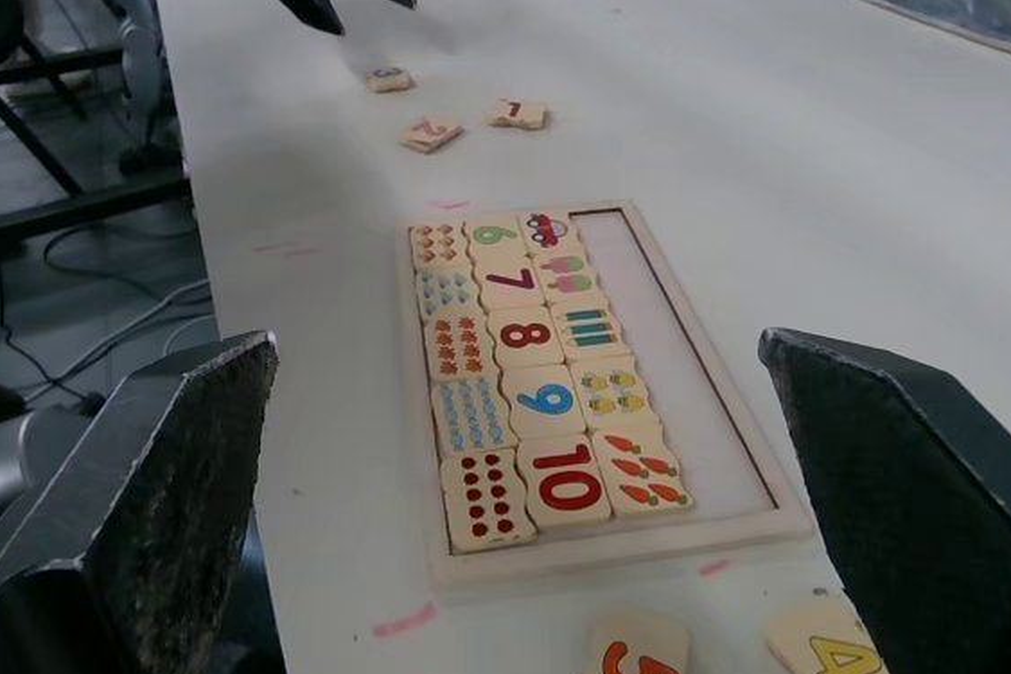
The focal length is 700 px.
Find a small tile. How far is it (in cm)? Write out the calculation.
Location: (557, 470)
Edge pixels: (528, 489), (598, 473)
Apparent size = √((598 - 528)² + (489 - 473)²) = 72 px
Actual size ≈ 2.6 cm
Distance from the camera = focal length × actual size / apparent size = 700 × 2.6 / 72 = 25.3 cm
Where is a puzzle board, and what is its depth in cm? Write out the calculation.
Location: (586, 434)
Edge pixels: (408, 408), (721, 363)
Apparent size = √((721 - 408)² + (408 - 363)²) = 316 px
Actual size ≈ 12.8 cm
Distance from the camera = focal length × actual size / apparent size = 700 × 12.8 / 316 = 28.4 cm
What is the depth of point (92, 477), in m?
0.061
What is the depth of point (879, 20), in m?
0.552
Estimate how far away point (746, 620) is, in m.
0.209
